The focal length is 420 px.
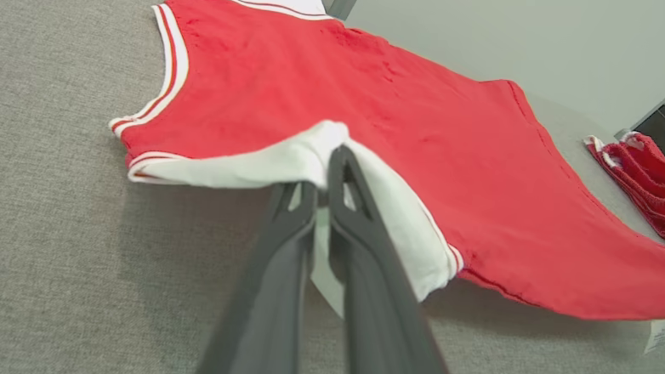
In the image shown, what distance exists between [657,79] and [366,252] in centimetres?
134.8

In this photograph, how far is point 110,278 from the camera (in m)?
0.19

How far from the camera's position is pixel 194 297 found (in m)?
0.20

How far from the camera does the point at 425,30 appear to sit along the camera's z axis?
84.2 centimetres

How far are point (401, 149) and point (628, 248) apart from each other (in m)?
0.20

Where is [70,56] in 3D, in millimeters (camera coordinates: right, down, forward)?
(-167, -83, 245)

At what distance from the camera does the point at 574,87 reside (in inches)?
41.21

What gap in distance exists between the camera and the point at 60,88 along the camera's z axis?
228mm

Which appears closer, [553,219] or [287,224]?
[287,224]

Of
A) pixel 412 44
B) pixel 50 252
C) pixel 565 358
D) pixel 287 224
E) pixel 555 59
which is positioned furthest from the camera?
pixel 555 59

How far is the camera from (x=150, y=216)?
0.21 meters

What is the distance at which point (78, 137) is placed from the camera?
21.6 centimetres

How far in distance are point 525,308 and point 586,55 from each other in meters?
0.92

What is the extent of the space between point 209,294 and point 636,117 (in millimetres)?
1379

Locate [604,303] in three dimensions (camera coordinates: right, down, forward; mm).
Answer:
(179, 75, 285)

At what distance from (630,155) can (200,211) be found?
0.52 meters

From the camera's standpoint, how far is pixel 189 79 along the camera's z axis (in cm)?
27.6

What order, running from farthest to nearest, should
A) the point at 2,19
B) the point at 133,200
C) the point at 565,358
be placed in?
the point at 565,358
the point at 2,19
the point at 133,200

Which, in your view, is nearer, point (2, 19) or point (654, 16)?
point (2, 19)

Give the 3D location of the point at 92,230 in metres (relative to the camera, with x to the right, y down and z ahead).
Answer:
(-0.114, 0.021, 0.195)

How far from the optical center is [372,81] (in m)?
0.38

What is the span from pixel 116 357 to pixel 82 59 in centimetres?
18.4

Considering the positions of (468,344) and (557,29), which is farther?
(557,29)
